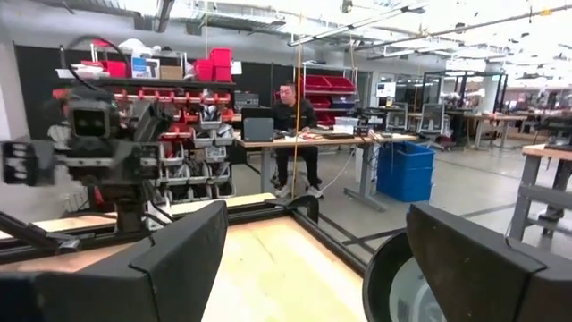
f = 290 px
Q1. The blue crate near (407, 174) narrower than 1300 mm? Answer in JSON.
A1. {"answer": true}

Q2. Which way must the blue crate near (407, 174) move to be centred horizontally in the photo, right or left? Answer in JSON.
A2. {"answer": "left"}

